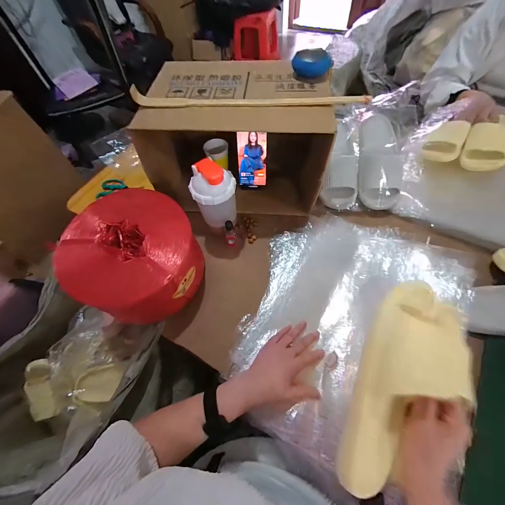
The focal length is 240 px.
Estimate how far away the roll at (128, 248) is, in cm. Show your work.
Opposite edges: (52, 258), (204, 259)
True size across the line of sight ~ 32.7 cm
Apparent size = sqrt((204 - 52)**2 + (259 - 258)**2) = 152 px
Distance = focal length * true size / apparent size = 240 * 32.7 / 152 = 51.6 cm
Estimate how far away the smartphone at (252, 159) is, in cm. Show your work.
Opposite edges: (251, 131), (253, 187)
True size across the line of sight ~ 14.3 cm
Apparent size = sqrt((253 - 251)**2 + (187 - 131)**2) = 56 px
Distance = focal length * true size / apparent size = 240 * 14.3 / 56 = 61.3 cm
